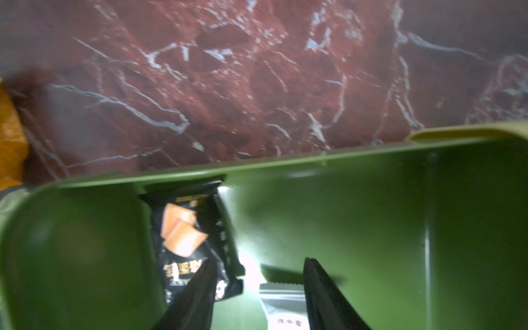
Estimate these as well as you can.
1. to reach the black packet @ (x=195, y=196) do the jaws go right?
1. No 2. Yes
1
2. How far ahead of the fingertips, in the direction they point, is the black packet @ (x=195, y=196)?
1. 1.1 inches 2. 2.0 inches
1
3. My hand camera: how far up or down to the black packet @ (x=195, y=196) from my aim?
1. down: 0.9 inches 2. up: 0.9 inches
2
